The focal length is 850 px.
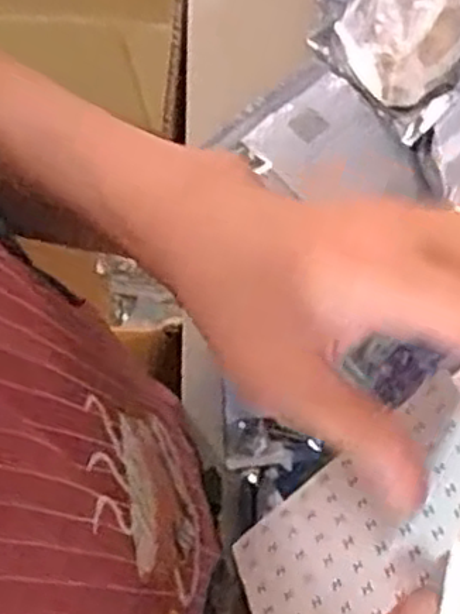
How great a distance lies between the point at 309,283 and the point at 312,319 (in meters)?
0.012

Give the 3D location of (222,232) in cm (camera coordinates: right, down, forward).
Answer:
(-0.2, -2.5, 29.9)

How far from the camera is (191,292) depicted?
0.302m

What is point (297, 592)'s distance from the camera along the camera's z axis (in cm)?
33.4

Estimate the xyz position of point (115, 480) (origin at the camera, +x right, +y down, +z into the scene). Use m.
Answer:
(-0.043, 0.066, 0.324)

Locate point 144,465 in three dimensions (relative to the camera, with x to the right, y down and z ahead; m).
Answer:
(-0.034, 0.065, 0.346)

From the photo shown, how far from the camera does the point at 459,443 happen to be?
30.6 cm

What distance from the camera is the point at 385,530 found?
31.5 centimetres

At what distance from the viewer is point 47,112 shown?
378 millimetres

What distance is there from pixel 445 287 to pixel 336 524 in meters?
0.129

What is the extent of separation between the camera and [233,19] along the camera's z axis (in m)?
0.670

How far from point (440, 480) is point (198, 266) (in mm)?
118

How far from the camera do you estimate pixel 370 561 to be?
31.2 centimetres

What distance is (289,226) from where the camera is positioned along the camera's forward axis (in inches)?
11.27

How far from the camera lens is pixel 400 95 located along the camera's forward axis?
23.20 inches
